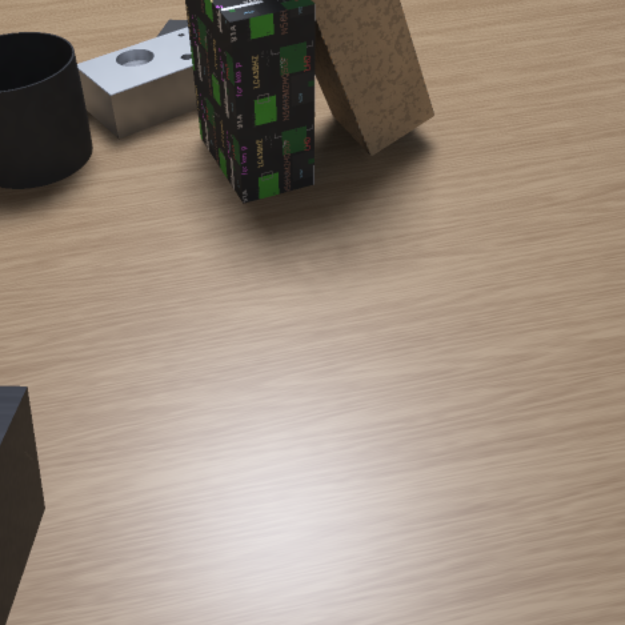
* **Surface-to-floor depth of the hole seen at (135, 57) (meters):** 0.008 m
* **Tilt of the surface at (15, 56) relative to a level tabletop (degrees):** 89 deg
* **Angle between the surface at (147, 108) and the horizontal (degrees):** 90 deg
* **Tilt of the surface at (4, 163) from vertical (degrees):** 2 deg
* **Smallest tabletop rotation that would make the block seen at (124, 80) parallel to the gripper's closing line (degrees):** 35 deg
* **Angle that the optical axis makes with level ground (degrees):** 44 deg
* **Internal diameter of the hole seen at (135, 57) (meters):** 0.028 m
